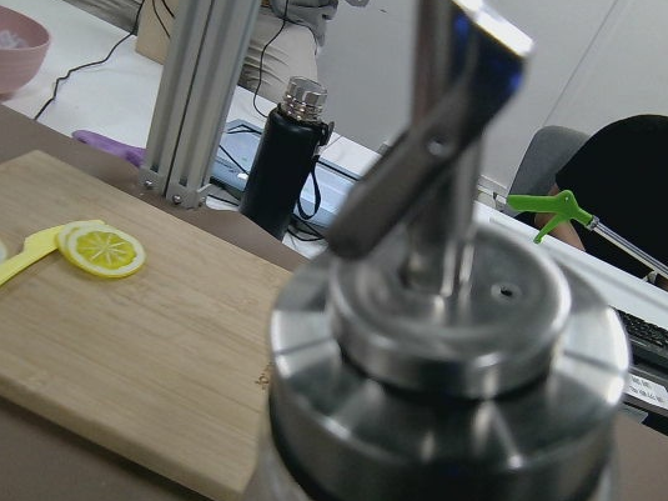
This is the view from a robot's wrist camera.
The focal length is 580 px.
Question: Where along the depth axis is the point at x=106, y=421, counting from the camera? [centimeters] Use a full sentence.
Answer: Measured from the camera, the point at x=106, y=421 is 35.3 centimeters away.

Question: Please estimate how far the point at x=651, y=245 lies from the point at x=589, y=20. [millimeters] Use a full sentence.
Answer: Measured point to point, the point at x=651, y=245 and the point at x=589, y=20 are 1070 millimeters apart.

